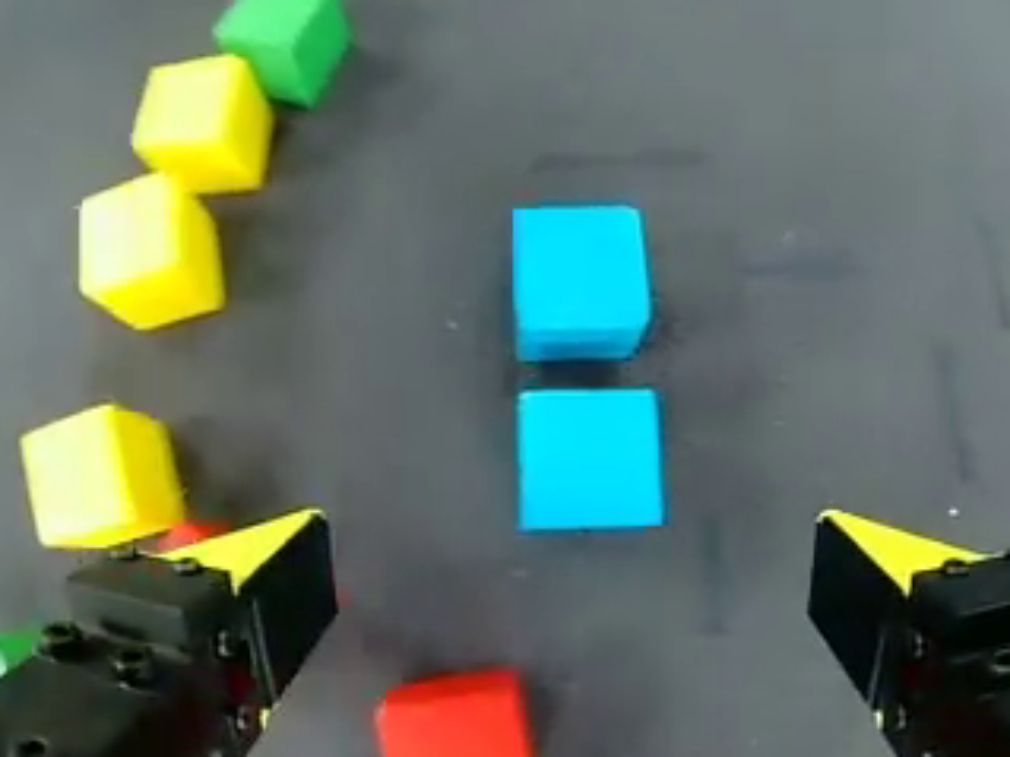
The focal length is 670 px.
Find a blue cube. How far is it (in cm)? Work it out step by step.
Position in the image: (590, 460)
Opposite edges: (517, 460), (660, 460)
Span in pixels = 660 - 517 = 143 px
Real span ≈ 3.0 cm
Depth = focal length × real span / span in pixels = 670 × 3.0 / 143 = 14.1 cm
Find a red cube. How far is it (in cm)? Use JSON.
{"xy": [460, 752], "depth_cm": 11.3}
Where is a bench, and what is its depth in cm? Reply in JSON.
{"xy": [894, 26], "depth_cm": 23.8}
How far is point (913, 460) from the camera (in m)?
0.17
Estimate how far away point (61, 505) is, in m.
0.12
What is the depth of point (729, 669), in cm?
15.0
